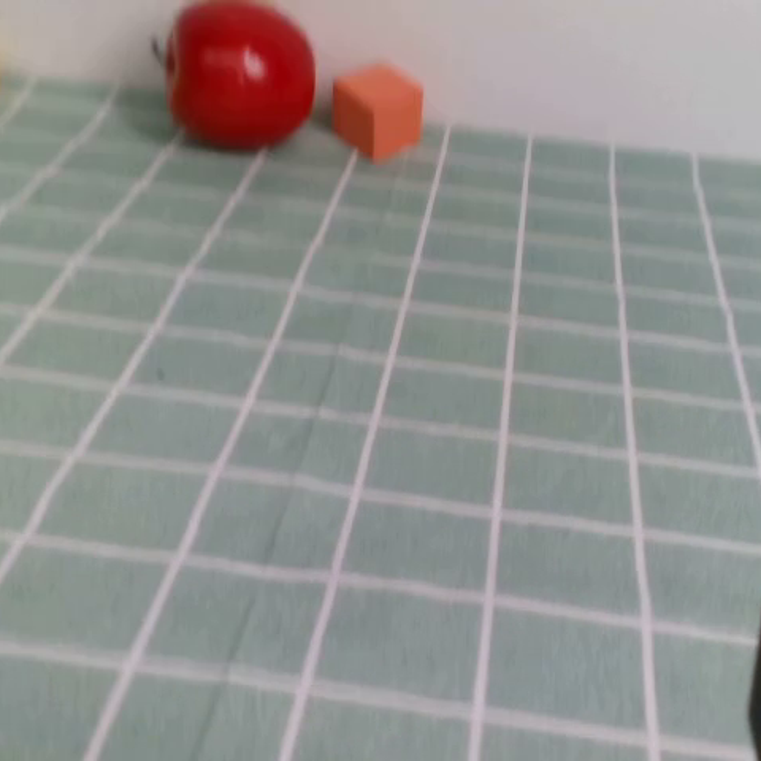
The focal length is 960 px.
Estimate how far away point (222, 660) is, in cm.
26.0
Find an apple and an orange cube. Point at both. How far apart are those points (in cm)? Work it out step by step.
Apple: pixel (238, 62), depth ≈ 46.9 cm
Orange cube: pixel (376, 102), depth ≈ 49.6 cm
Offset in the image plane ≈ 6.6 cm
Depth offset = 49.6 - 46.9 = 2.7 cm
Total distance = √(offset in the image plane² + depth offset²) = √(6.6² + 2.7²) = 7.1 cm
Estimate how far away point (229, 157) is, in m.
0.498
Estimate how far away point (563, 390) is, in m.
0.367
